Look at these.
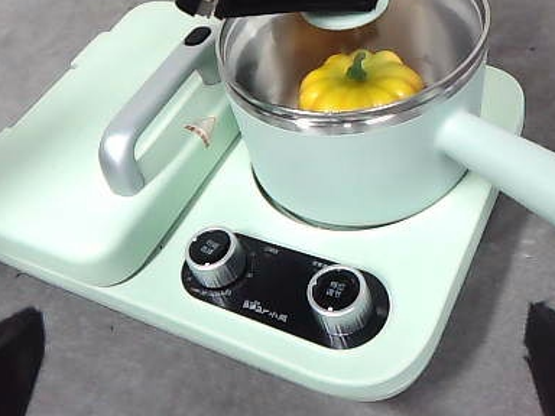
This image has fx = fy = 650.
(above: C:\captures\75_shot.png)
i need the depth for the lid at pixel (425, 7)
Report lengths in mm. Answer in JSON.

{"result_mm": 380}

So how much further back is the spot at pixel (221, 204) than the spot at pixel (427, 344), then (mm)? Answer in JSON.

{"result_mm": 98}

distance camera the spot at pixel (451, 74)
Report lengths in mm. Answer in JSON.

{"result_mm": 337}

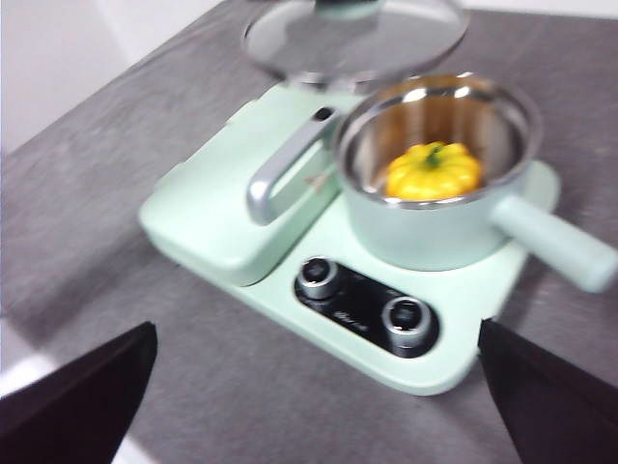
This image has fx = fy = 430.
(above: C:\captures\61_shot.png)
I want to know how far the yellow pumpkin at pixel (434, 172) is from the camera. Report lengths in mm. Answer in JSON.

{"result_mm": 364}

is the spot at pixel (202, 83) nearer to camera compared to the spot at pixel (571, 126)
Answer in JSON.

{"result": false}

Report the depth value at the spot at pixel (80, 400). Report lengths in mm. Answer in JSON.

{"result_mm": 90}

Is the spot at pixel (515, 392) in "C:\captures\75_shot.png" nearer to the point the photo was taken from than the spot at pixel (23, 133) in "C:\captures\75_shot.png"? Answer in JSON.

{"result": true}

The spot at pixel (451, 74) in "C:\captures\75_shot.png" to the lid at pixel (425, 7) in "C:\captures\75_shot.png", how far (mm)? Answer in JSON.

{"result_mm": 65}

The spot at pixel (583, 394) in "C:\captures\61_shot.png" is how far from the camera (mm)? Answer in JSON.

{"result_mm": 82}

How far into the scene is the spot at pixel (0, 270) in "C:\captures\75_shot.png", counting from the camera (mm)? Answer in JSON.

{"result_mm": 537}

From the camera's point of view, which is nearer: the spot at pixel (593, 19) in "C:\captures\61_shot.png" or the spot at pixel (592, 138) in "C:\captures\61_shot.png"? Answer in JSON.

{"result": "spot at pixel (592, 138) in \"C:\\captures\\61_shot.png\""}

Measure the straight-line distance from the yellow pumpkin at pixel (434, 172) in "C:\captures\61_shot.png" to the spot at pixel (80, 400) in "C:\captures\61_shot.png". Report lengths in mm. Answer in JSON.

{"result_mm": 322}

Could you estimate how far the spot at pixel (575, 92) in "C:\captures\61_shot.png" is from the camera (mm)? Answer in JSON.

{"result_mm": 544}

